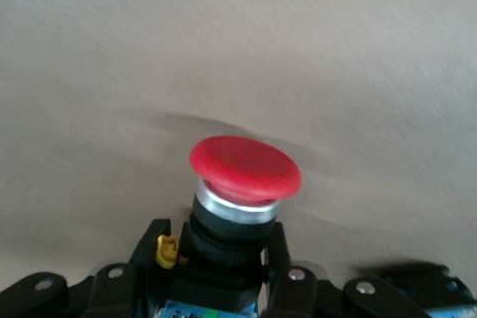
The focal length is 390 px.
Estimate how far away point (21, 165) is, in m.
0.17
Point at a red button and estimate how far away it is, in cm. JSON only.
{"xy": [248, 172], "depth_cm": 12.8}
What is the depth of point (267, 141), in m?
0.17
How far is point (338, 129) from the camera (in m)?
0.16
